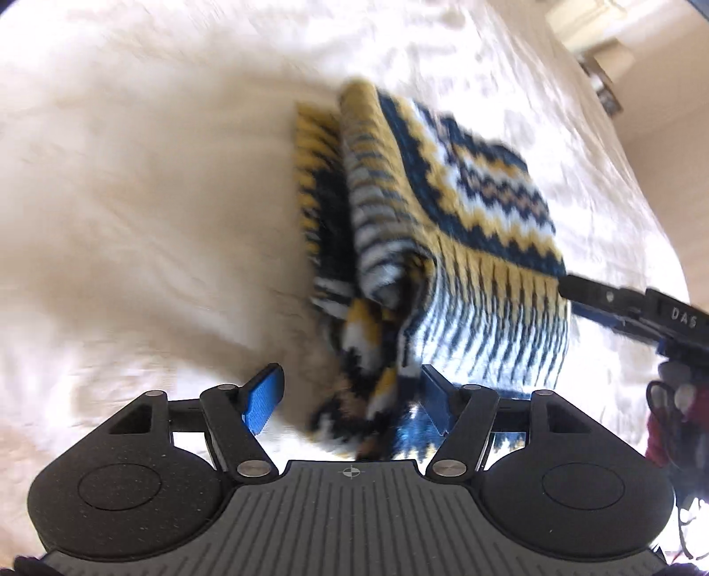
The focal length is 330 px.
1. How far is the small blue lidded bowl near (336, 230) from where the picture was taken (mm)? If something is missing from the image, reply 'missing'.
missing
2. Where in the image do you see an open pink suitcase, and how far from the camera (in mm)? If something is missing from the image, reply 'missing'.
missing
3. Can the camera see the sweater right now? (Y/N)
Y
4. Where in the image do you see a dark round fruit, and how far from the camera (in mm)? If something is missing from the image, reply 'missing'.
missing
